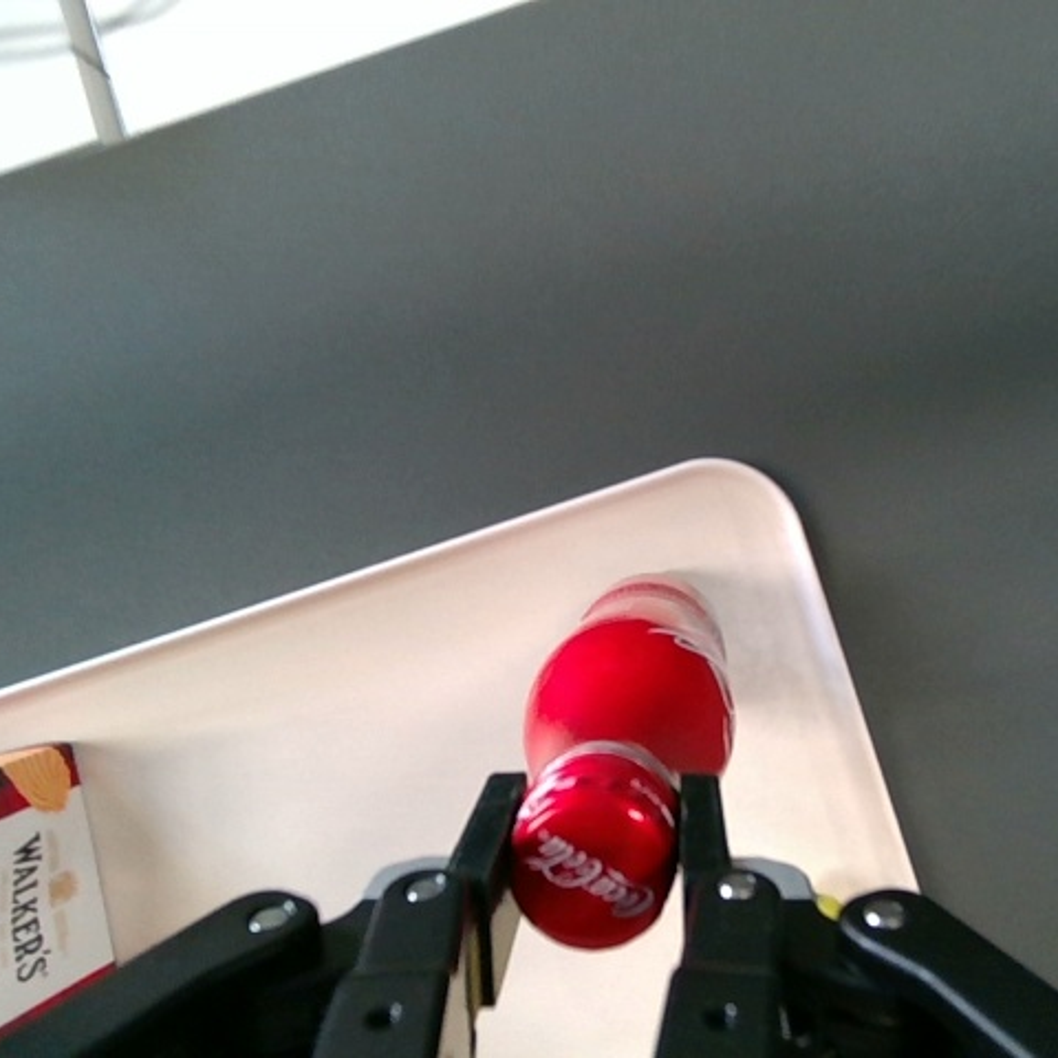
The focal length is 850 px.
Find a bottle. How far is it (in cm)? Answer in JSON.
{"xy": [627, 704], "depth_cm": 16.3}
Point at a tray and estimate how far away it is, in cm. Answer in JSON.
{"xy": [305, 739], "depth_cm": 32.6}
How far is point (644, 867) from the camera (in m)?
0.12
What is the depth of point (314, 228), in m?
0.33
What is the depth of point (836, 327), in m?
0.32
